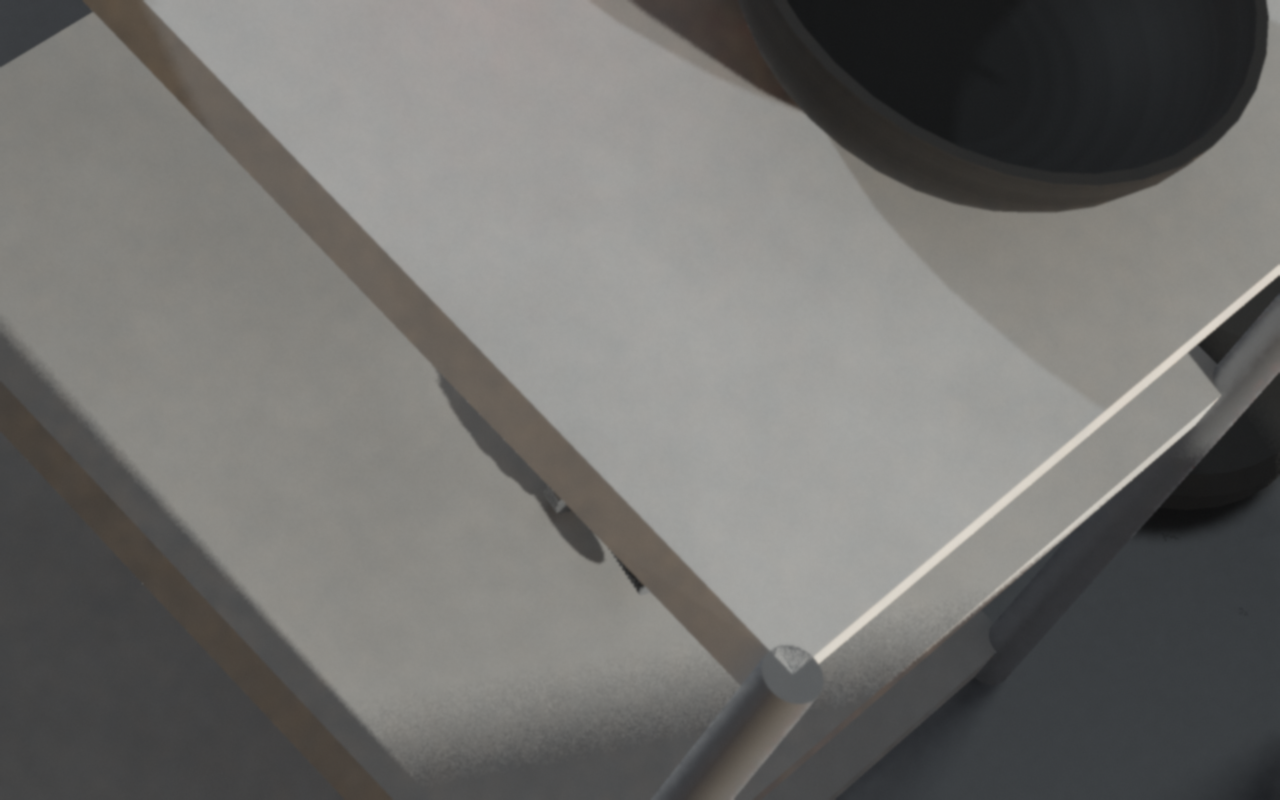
closer to camera (pixel (10,249) vs pixel (980,631)) ... pixel (10,249)
pixel (864,637) depth (from camera) (centimeters) ... 109.4
closest between pixel (220,151) and pixel (272,119) ... pixel (272,119)
nearer the camera, pixel (250,123) or pixel (302,239) ... pixel (250,123)
Euclidean pixel (272,119)–pixel (864,637) (centimeters) ... 24.5
pixel (10,249) distance from pixel (302,239) (centimeters) ... 7.6
